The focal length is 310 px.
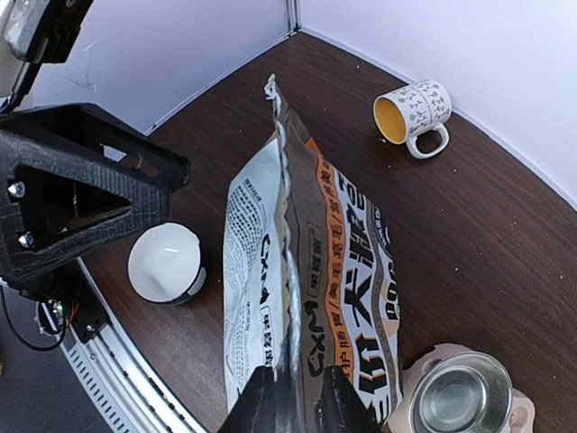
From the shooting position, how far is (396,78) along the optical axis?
592 mm

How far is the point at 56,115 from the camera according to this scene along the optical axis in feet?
0.383

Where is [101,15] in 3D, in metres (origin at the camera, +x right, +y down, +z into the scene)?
(-0.323, -0.335, 0.370)

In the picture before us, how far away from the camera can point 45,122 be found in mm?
108

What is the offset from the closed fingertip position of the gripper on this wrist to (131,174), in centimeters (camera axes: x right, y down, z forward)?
(-6.2, -6.9, 1.0)

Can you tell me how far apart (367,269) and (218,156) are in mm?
382

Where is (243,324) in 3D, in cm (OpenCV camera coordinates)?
(-3.2, 7.1, 18.8)

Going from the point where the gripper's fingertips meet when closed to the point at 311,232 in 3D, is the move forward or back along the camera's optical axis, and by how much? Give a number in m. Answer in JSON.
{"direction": "forward", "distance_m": 0.074}

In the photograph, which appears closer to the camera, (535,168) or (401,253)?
(401,253)

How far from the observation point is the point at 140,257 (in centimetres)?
39.6

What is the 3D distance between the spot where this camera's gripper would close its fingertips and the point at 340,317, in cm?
8.2

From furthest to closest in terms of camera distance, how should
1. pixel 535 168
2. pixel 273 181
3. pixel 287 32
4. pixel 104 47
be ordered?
pixel 287 32, pixel 535 168, pixel 104 47, pixel 273 181

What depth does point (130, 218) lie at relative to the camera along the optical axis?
0.344 ft

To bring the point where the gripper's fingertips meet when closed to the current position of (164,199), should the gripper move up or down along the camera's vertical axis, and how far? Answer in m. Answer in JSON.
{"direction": "up", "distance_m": 0.060}

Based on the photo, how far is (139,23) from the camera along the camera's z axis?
17.09 inches

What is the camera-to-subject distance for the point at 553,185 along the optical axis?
0.463 meters

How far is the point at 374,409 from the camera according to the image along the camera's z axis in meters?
0.167

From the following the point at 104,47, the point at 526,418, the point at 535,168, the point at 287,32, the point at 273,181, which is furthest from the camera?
the point at 287,32

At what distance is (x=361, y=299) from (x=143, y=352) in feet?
1.153

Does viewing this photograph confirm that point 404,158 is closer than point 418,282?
No

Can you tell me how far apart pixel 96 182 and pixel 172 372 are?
1.232ft

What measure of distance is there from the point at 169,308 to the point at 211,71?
0.516 m

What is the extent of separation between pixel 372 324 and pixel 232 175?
0.364 m

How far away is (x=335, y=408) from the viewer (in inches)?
2.69

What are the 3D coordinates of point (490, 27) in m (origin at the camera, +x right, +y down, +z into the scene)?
(0.342, -0.323, 0.383)

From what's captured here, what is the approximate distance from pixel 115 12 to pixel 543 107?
0.774 meters

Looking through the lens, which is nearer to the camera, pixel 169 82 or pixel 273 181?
pixel 273 181
